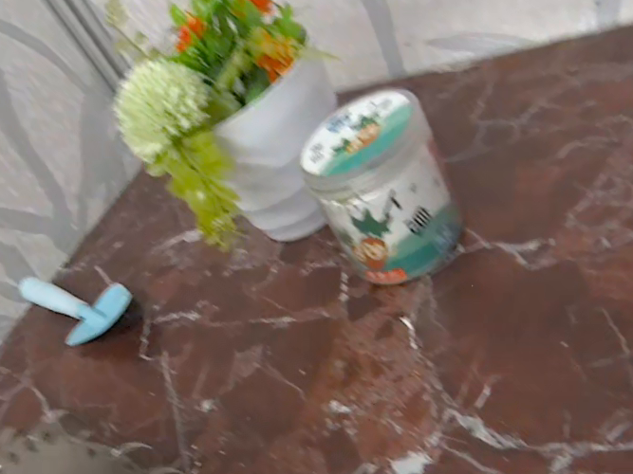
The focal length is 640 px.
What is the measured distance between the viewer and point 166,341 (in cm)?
52.9

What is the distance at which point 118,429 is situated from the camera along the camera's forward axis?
47.4cm

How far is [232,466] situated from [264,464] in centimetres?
2.5

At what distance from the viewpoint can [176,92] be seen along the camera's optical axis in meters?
0.43

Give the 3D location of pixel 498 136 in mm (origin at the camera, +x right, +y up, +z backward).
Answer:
(134, 65, -496)

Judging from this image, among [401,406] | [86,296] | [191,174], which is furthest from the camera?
[86,296]

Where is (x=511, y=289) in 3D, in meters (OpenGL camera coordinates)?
(0.115, -0.032, -0.381)

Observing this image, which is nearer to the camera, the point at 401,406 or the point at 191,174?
the point at 401,406

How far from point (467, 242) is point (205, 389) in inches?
8.20

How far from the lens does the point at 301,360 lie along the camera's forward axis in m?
0.43

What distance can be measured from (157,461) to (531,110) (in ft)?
1.19

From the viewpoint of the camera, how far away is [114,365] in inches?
21.32

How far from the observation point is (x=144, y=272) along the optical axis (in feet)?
2.08

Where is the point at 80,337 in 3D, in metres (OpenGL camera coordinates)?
(-0.220, -0.090, -0.584)

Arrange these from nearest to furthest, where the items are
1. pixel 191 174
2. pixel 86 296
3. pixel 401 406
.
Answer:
pixel 401 406, pixel 191 174, pixel 86 296

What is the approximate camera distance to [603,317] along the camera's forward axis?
0.34m

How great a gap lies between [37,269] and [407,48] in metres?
0.51

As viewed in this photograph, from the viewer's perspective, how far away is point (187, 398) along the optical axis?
46.1 cm

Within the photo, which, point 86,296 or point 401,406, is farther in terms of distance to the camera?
point 86,296

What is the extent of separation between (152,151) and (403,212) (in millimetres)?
172

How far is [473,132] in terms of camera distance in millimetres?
519

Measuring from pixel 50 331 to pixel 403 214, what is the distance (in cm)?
42.5
